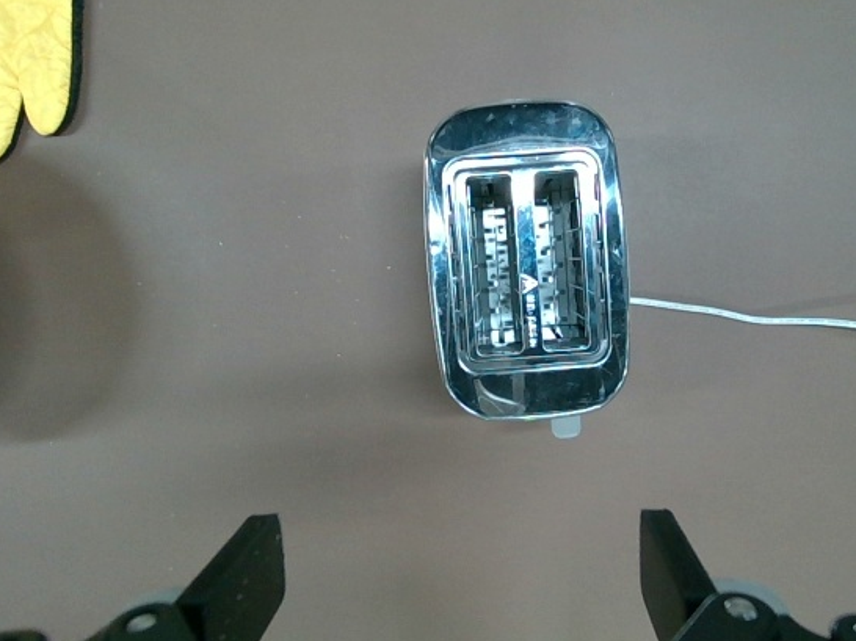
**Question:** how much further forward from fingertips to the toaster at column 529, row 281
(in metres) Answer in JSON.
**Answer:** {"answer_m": 0.318}

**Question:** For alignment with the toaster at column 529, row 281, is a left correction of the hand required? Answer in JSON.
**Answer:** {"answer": false}

